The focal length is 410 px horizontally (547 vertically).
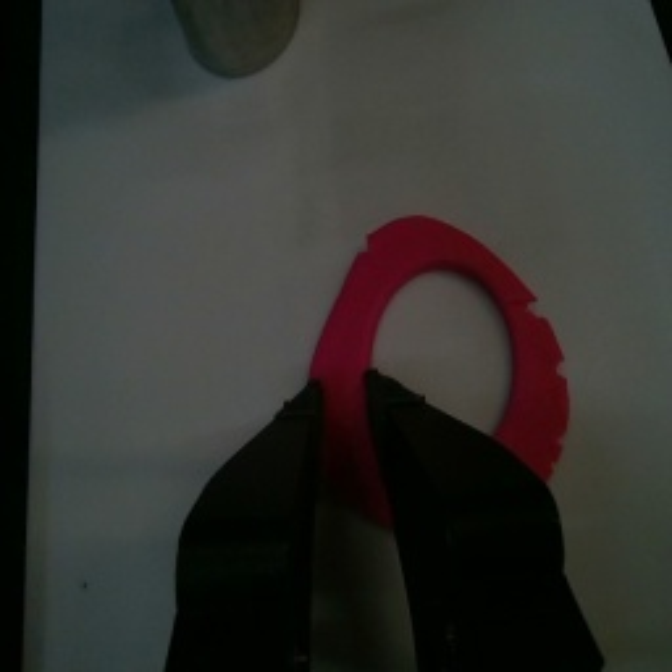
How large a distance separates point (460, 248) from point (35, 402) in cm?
16.2

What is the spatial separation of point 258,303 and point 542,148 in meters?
0.118

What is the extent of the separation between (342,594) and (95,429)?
0.098 metres

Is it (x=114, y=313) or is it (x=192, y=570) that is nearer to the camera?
(x=192, y=570)

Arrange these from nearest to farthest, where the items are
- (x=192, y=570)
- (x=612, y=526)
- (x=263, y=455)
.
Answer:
(x=192, y=570)
(x=263, y=455)
(x=612, y=526)

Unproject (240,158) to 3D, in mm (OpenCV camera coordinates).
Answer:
(-39, -55, 163)

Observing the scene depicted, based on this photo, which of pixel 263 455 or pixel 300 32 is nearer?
pixel 263 455

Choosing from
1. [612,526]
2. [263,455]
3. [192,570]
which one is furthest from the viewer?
[612,526]

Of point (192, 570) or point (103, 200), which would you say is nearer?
point (192, 570)

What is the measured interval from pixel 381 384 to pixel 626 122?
12.6 cm

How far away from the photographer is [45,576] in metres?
0.140

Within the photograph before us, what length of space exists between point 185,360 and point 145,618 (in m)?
0.066

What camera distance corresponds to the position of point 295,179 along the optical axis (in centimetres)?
16.1

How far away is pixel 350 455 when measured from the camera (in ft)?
0.447

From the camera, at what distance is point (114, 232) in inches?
6.33

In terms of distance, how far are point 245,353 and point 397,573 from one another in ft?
0.253

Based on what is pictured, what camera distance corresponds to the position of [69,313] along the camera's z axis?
0.156m

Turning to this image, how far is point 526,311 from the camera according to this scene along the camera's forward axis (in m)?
0.144

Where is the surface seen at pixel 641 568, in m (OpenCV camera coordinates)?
(0.098, 0.055, 0.130)

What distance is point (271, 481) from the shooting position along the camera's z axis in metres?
0.085

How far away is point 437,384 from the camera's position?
0.143 m

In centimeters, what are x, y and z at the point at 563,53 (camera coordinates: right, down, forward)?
(9.1, -8.8, 16.5)

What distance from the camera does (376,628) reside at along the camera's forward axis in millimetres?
131
